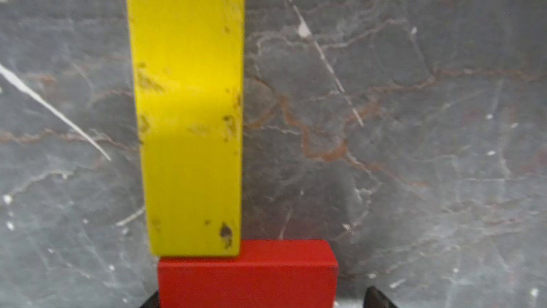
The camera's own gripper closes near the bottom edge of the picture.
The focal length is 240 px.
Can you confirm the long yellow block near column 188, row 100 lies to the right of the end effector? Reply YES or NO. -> NO
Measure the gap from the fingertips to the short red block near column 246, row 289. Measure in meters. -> 0.025 m
